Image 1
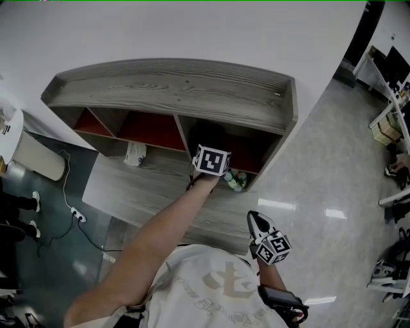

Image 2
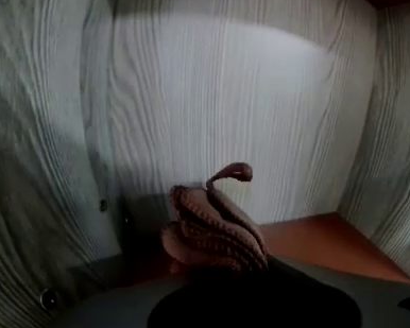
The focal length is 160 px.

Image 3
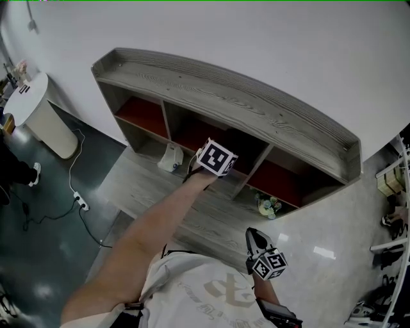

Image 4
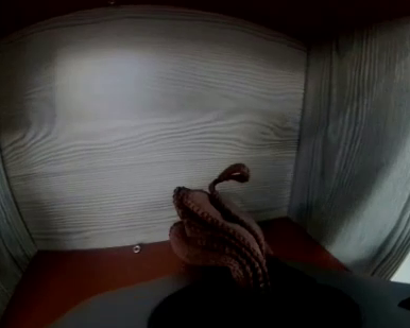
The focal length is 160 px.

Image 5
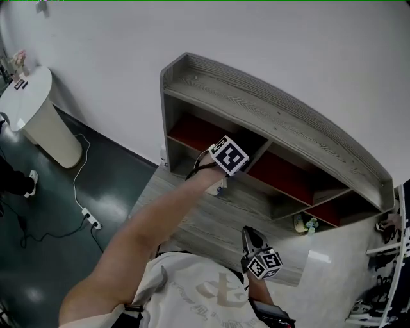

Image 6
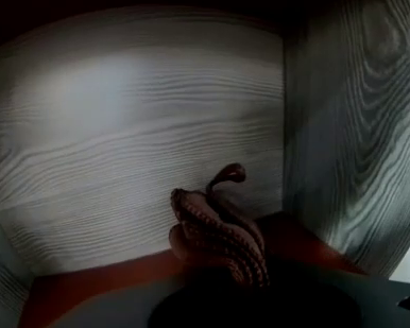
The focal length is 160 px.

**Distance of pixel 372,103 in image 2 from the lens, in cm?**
10.7 centimeters

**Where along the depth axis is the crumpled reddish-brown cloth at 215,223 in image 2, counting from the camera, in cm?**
8.7 centimeters

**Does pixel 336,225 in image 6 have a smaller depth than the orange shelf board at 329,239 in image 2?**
yep

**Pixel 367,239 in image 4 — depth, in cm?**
7.0 centimeters

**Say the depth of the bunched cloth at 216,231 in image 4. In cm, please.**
8.6 centimeters

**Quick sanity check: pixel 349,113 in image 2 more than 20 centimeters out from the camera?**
nope

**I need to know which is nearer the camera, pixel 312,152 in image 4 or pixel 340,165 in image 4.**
pixel 340,165 in image 4

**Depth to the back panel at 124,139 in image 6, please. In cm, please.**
11.6 centimeters

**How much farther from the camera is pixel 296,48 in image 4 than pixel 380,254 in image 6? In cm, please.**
7.1 centimeters

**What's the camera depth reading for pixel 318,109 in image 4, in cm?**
12.1 centimeters

